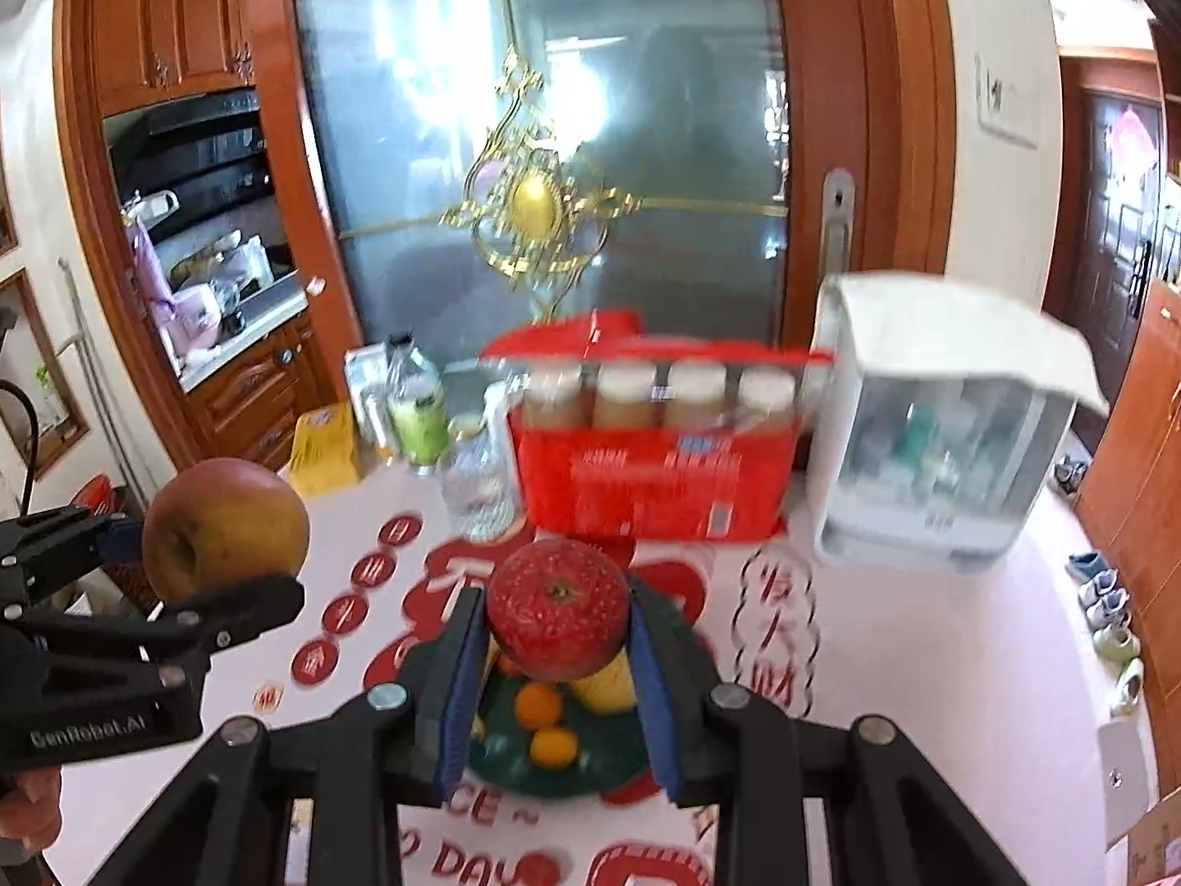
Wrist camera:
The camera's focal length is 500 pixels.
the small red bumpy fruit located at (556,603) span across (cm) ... 3.3
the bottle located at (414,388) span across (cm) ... 7.1
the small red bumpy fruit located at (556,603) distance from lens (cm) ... 10.7
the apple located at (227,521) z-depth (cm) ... 13.2
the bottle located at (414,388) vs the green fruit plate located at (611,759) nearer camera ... green fruit plate
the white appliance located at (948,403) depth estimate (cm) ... 33.7
